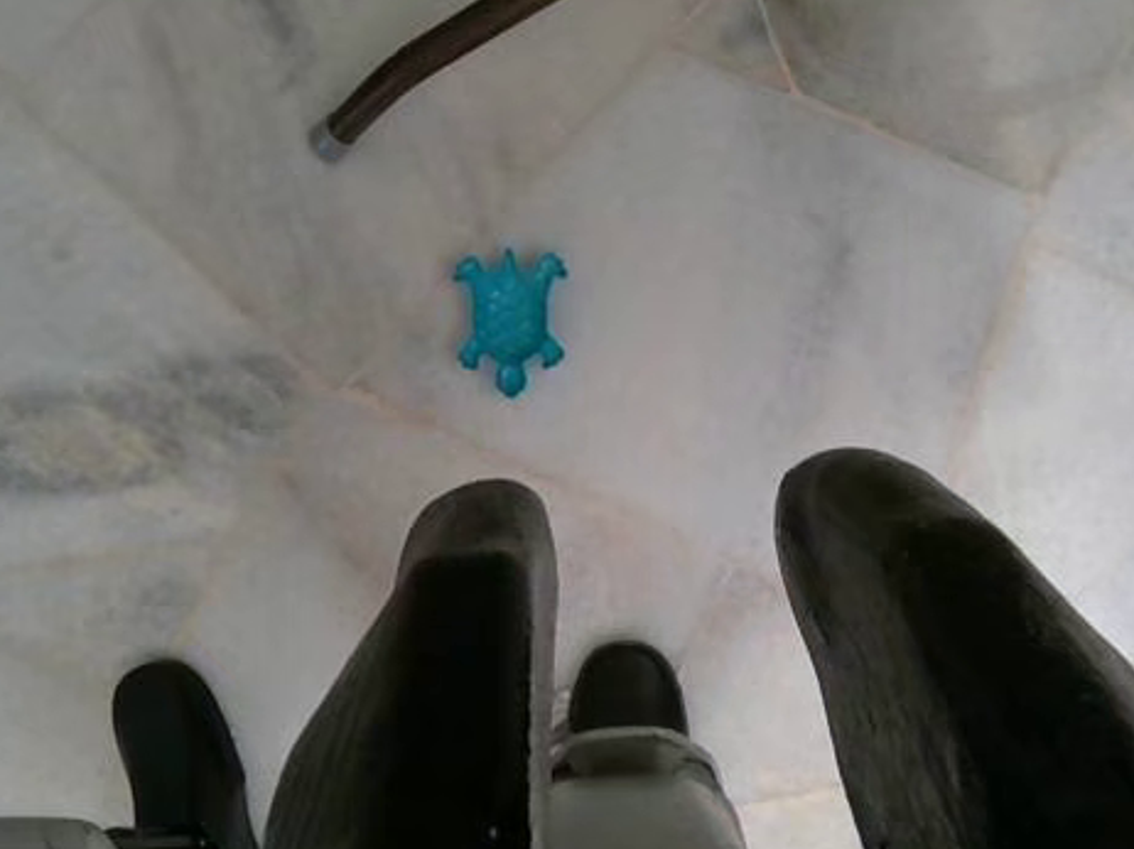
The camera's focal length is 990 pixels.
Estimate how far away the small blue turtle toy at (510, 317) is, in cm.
62.1
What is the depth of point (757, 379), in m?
0.621
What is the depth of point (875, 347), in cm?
61.8
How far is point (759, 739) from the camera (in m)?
0.612
